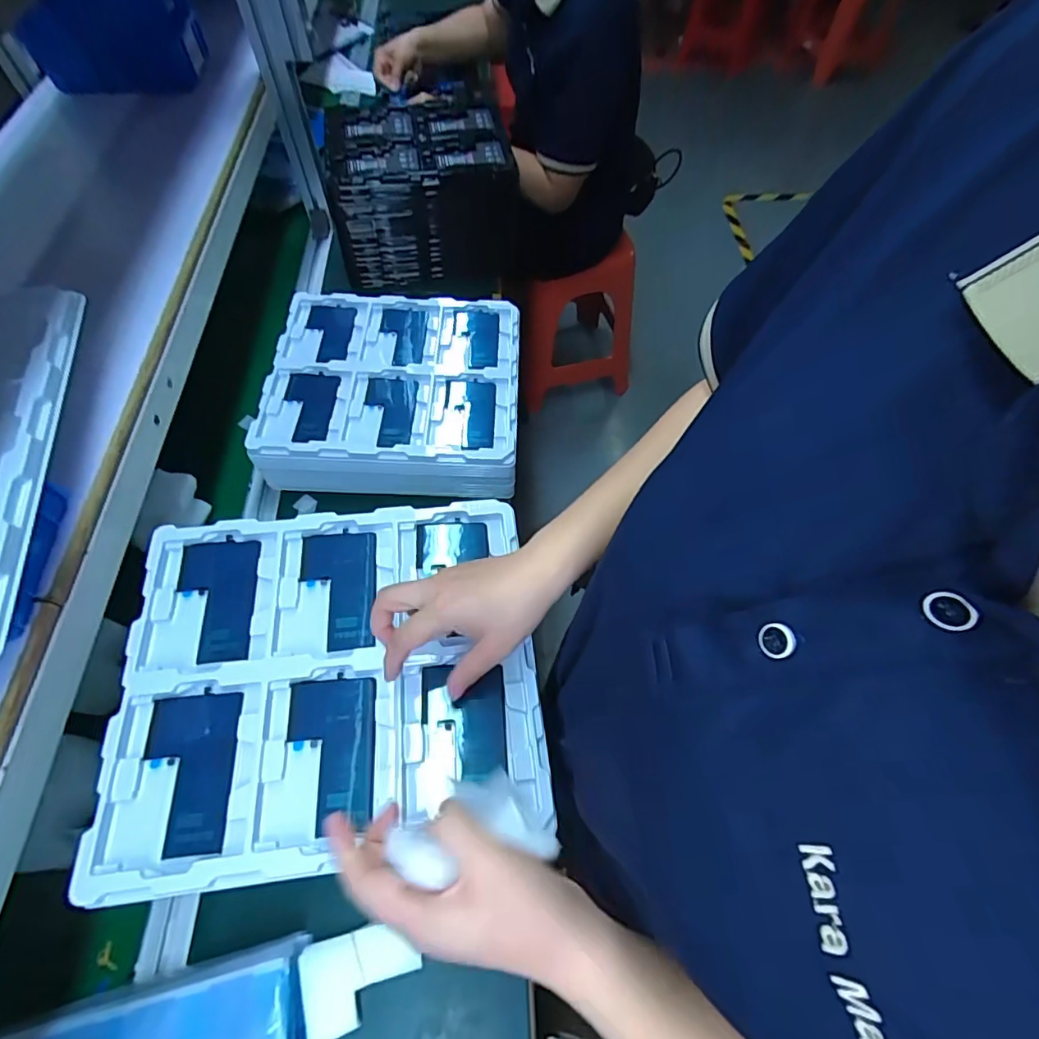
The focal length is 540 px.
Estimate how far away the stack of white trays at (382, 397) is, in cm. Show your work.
Edges: (247, 431), (517, 430)
Actual size ~ 37.5 cm
Size in pixels = sqrt((517 - 247)**2 + (431 - 430)**2) = 270 px
Depth = focal length * actual size / size in pixels = 540 * 37.5 / 270 = 75.0 cm
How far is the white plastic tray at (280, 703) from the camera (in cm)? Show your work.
Edges: (82, 835), (554, 832)
Actual size ~ 38.2 cm
Size in pixels = sqrt((554 - 82)**2 + (835 - 832)**2) = 472 px
Depth = focal length * actual size / size in pixels = 540 * 38.2 / 472 = 43.7 cm
